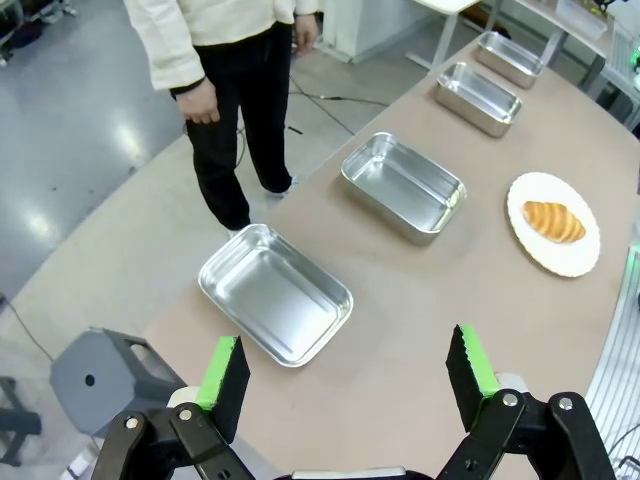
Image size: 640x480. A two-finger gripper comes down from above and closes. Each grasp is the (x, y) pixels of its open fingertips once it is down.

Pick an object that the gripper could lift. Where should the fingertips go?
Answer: [[235, 345], [259, 316]]

